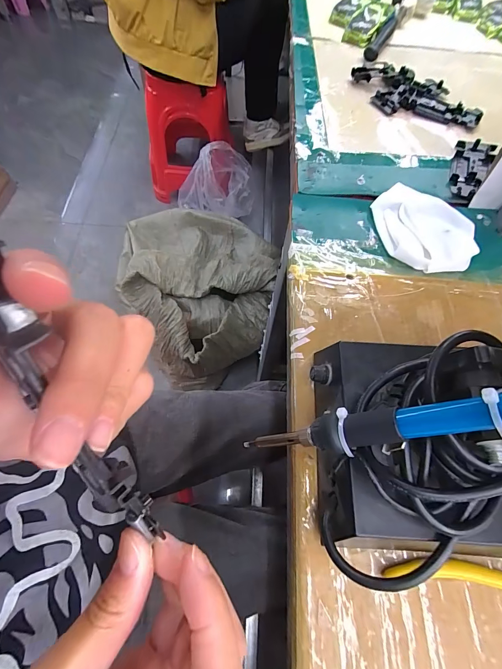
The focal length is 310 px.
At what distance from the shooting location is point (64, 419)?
7.8 centimetres

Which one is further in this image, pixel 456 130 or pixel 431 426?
pixel 456 130

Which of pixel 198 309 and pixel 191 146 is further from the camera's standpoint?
pixel 191 146

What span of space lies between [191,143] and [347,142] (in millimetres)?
1438

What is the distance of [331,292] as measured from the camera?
1.019ft

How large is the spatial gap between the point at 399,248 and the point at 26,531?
433mm

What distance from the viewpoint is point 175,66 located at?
3.195 feet

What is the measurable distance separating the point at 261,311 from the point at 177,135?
4.147 ft

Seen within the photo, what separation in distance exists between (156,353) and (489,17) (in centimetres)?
106.7

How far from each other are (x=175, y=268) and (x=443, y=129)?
67.4cm

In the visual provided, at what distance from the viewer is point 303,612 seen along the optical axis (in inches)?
7.86

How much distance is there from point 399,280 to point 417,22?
67.9cm

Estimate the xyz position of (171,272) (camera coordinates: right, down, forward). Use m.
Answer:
(-0.221, -0.173, 0.880)

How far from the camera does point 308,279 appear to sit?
0.317 metres

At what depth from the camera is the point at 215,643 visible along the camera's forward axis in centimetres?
9.4

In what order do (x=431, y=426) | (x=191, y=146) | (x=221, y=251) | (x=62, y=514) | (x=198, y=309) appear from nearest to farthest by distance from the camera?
(x=431, y=426), (x=62, y=514), (x=198, y=309), (x=221, y=251), (x=191, y=146)

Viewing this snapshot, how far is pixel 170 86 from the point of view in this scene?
43.71 inches

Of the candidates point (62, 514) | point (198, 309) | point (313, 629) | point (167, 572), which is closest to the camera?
point (167, 572)

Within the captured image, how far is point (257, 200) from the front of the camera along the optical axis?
1439mm

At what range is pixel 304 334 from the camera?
28.8 cm

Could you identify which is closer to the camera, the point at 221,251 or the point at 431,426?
the point at 431,426

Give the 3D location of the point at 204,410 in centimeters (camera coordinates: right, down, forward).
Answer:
(-7.1, 11.8, 48.5)

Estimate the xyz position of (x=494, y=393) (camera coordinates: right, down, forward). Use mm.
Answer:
(100, 24, 129)
